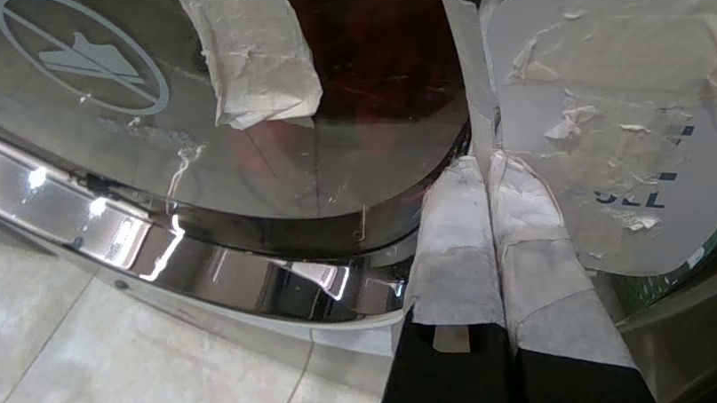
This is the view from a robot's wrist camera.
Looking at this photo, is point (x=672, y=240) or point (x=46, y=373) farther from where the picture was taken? Point (x=46, y=373).
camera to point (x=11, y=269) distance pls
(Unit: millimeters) 892 millimeters.
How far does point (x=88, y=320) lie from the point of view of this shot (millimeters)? 822 millimeters.
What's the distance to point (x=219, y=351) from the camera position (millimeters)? 759 millimeters.
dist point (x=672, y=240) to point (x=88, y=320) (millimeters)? 820 millimeters.
